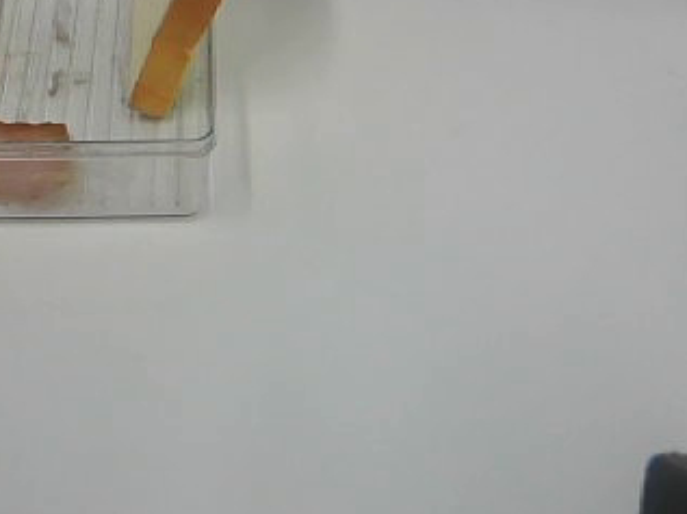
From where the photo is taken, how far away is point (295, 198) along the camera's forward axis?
488 mm

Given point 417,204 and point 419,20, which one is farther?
point 419,20

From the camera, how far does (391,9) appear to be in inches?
23.00

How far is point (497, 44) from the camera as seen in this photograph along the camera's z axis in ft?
1.874

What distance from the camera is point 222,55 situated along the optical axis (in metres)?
0.550

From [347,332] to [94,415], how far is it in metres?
0.107

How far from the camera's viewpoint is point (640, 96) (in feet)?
1.808

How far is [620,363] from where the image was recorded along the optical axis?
44.3cm

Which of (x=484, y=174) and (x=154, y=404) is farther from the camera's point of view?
(x=484, y=174)

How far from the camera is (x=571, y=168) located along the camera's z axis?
20.24 inches

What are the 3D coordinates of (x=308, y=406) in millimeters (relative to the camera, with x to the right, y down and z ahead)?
(-13, 57, 415)

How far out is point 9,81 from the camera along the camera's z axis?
522 mm

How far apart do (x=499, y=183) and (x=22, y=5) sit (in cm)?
26.7

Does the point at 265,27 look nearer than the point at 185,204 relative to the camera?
No

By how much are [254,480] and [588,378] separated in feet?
0.453

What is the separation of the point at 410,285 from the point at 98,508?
161 millimetres

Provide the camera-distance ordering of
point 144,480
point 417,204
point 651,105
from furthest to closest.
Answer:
point 651,105 > point 417,204 > point 144,480

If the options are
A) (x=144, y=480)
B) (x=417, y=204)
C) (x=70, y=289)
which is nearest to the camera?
(x=144, y=480)

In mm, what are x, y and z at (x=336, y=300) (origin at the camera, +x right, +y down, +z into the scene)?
(-3, 18, 451)

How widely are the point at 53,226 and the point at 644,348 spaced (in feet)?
0.822

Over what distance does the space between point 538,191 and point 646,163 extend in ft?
0.182

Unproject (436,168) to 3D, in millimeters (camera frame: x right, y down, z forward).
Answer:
(42, -41, 507)

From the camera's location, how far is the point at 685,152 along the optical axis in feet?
1.728
